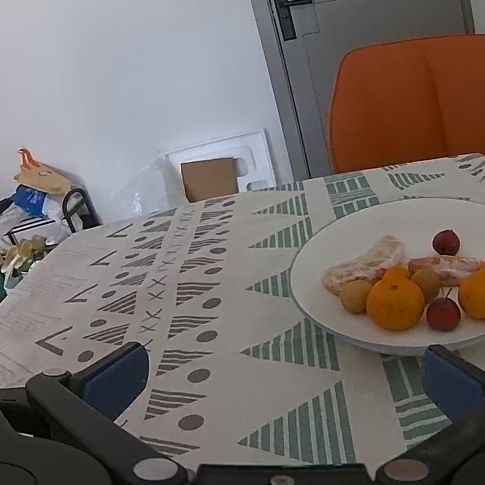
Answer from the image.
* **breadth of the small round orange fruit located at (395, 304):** 1.6 in
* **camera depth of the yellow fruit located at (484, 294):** 10.8 in
